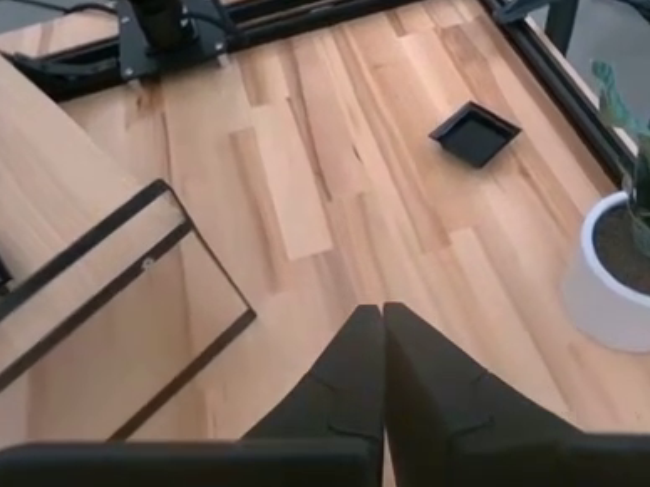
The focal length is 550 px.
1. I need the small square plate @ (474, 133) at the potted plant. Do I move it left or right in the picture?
Right
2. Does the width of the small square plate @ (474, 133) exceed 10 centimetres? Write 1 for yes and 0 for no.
0
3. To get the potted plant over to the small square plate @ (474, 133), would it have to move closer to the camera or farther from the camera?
Farther
